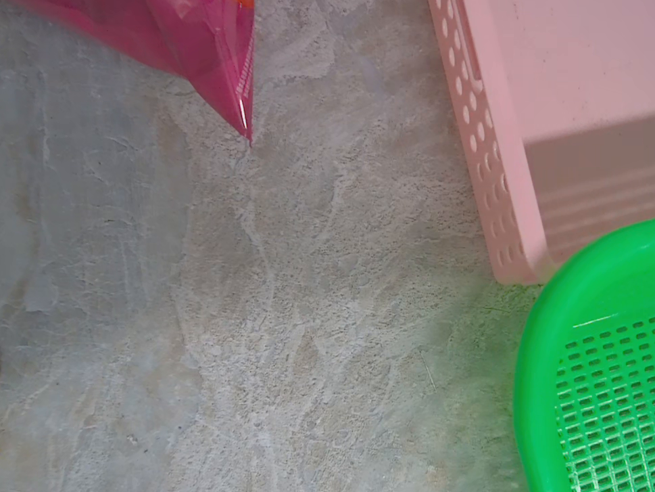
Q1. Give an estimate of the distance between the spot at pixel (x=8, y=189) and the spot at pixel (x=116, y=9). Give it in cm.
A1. 11

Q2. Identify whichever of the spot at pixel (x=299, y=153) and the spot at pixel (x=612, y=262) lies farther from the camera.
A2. spot at pixel (x=299, y=153)

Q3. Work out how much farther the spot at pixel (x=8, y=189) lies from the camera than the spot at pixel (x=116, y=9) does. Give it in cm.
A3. 6

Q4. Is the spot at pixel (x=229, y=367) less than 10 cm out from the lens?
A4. No.

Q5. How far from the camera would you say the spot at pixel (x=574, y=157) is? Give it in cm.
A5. 26

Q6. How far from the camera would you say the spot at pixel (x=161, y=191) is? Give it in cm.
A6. 26

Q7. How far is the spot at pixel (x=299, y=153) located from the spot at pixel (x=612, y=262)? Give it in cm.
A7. 17

